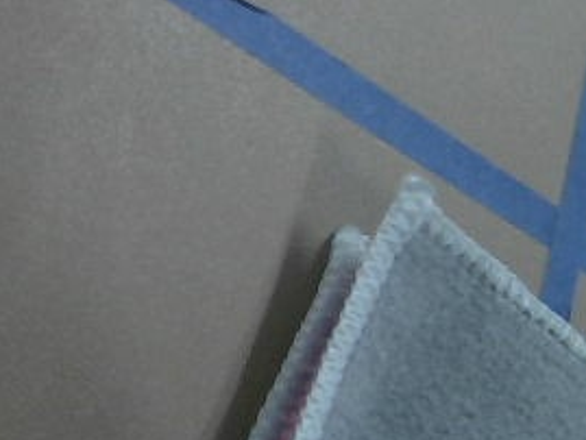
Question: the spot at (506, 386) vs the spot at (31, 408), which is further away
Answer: the spot at (506, 386)

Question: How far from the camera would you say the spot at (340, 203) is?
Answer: about 19.3 cm

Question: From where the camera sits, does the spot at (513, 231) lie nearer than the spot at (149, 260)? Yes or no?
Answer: no

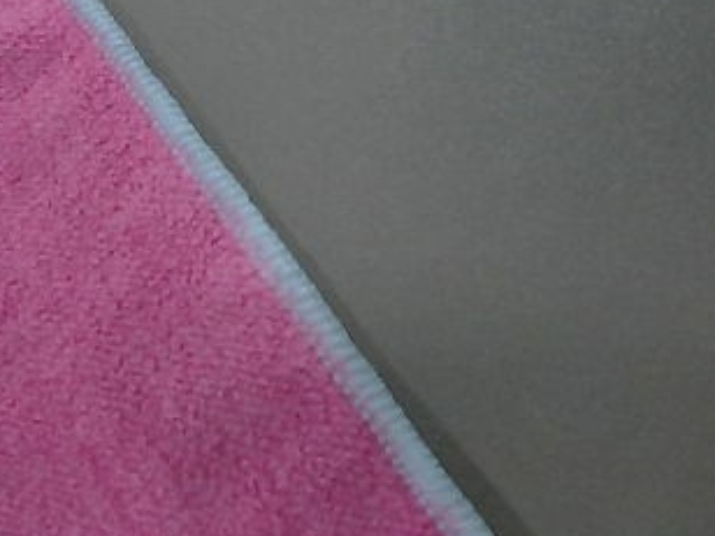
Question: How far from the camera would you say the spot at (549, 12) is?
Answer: about 19.0 cm

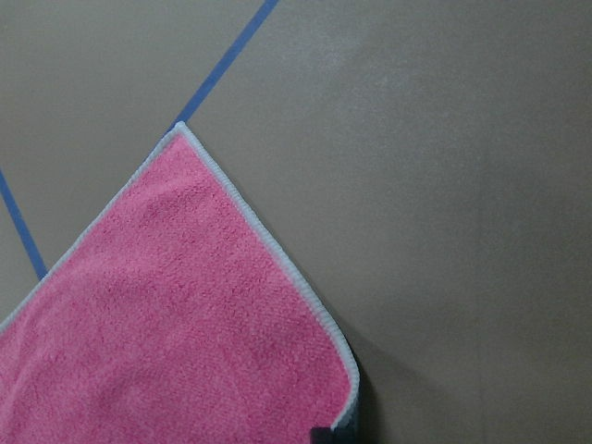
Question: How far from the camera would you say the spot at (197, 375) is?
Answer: about 22.0 cm

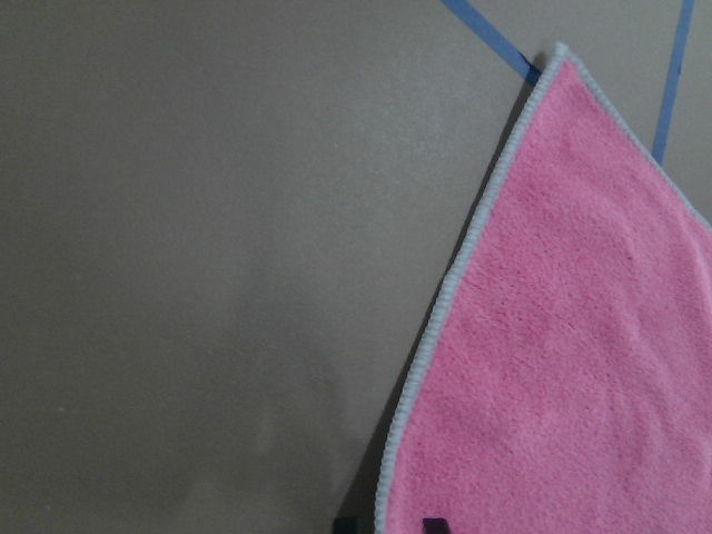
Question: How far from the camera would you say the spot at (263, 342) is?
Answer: about 16.1 cm

